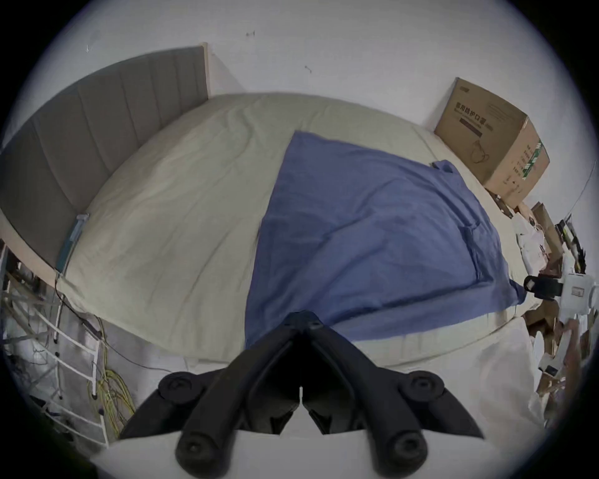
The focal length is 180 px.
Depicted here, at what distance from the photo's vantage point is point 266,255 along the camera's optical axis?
22.2cm

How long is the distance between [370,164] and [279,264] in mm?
330

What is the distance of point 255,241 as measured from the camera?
23.1 centimetres

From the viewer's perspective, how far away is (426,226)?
288 millimetres

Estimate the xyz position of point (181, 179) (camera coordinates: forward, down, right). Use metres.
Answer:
(0.290, -0.121, -0.235)

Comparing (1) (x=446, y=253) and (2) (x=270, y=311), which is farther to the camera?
(1) (x=446, y=253)

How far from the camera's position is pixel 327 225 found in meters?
0.259

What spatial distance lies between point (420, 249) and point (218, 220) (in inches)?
12.88

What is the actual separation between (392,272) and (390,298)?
0.130 feet

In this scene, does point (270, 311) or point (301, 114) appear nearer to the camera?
point (270, 311)

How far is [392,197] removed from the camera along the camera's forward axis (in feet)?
1.051

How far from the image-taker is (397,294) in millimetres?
208

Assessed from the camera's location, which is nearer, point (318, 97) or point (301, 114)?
point (301, 114)

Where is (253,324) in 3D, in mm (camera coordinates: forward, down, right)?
(173, 91, -50)

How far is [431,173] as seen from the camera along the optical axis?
16.42 inches

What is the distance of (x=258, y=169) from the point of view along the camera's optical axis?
1.046ft

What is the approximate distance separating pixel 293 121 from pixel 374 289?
1.751 feet

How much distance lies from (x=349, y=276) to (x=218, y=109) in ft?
2.613

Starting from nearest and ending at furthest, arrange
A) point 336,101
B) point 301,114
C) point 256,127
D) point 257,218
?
point 257,218
point 256,127
point 301,114
point 336,101

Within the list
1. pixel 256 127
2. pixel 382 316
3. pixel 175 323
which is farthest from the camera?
pixel 256 127

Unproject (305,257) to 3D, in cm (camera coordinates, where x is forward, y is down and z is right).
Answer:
(22.6, 2.2, 0.7)

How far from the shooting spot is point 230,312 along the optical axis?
0.178 meters

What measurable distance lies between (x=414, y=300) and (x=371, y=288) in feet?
0.234
